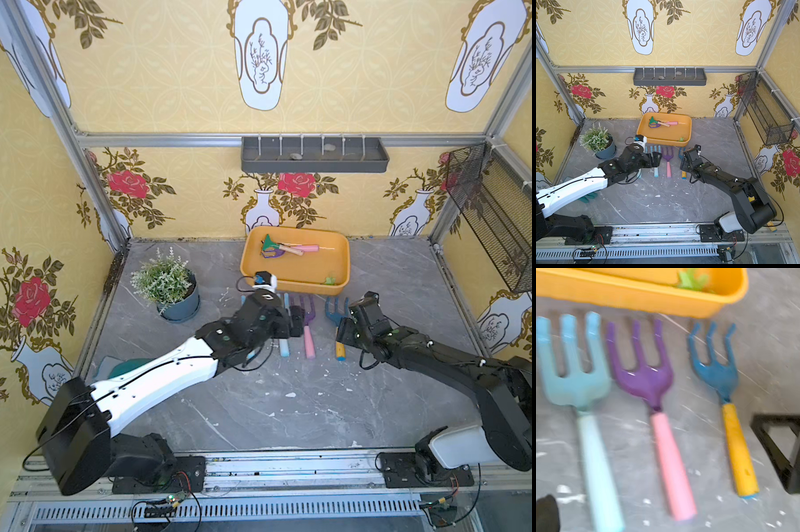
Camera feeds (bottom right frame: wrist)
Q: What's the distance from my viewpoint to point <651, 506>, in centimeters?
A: 29.2 cm.
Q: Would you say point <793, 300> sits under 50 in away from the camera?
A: Yes.
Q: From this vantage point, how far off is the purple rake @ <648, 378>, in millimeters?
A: 319 mm.
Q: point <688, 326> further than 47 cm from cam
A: No.
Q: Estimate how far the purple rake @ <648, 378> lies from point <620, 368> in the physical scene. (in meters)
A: 0.035 m.
